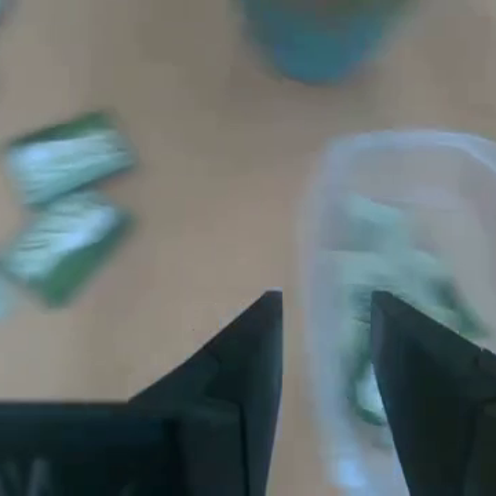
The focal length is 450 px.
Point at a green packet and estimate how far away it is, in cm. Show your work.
Position in the image: (72, 153)
Opposite edges: (12, 178), (121, 134)
Apparent span = sqrt((121 - 12)^2 + (178 - 134)^2) = 118 px
Real span ≈ 5.4 cm
Depth = focal length * real span / apparent span = 450 * 5.4 / 118 = 20.6 cm
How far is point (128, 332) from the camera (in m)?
0.190
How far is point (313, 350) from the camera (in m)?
0.196
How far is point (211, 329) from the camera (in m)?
0.195
